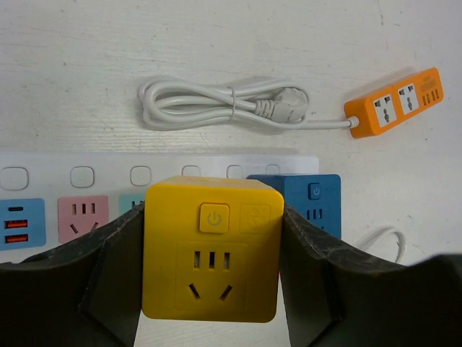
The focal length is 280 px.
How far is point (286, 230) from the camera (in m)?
0.117
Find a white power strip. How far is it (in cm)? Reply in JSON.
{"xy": [112, 181], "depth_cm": 21.7}
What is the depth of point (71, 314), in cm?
6.8
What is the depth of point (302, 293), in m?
0.094
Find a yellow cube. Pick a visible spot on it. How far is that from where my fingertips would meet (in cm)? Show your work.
Where the fingertips would meet: at (215, 208), depth ≈ 14.9 cm
Yellow cube: at (211, 267), depth ≈ 12.0 cm
Ahead = object depth - fingertip depth = 12.0 - 14.9 = -2.9 cm
Right of the fingertips ≈ -0.1 cm
Down from the fingertips ≈ 2.2 cm
Distance = sqrt(ahead^2 + right^2 + down^2) = sqrt((-2.9)^2 + (-0.1)^2 + 2.2^2) = 3.6 cm
